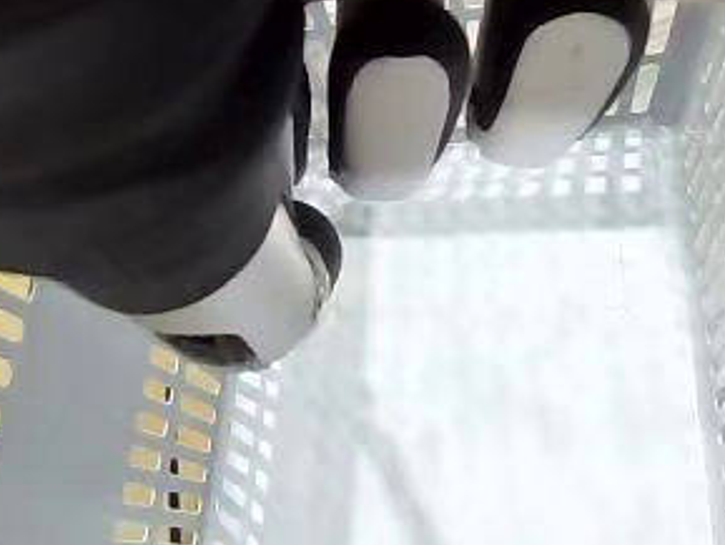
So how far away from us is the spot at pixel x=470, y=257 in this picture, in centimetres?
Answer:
36.5 centimetres
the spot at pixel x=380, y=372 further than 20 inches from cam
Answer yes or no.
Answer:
no
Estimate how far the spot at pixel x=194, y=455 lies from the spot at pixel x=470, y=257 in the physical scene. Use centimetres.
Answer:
15.4 centimetres
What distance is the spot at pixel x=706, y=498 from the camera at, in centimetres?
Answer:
32.1 centimetres
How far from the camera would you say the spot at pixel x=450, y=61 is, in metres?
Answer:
0.088 metres
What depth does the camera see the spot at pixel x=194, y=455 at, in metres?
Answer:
0.336 metres
